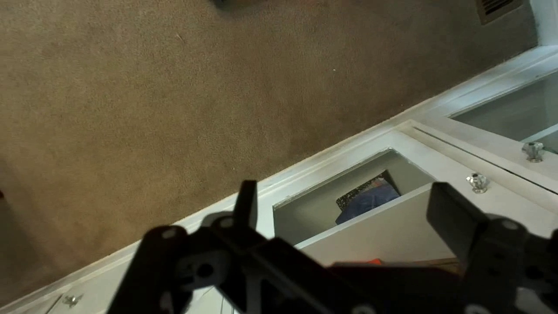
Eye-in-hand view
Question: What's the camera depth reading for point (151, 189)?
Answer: The depth is 1.073 m.

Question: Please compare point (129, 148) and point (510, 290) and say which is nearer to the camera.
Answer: It looks like point (510, 290) is nearer.

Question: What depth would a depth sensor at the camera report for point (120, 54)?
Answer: Depth: 0.943 m.

